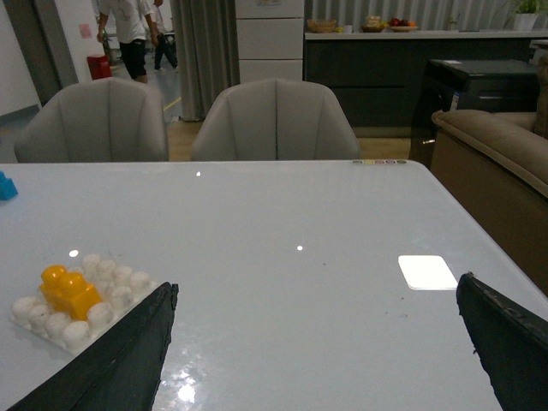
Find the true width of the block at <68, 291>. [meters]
about 0.071 meters
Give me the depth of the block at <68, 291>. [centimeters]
about 38.7 centimeters
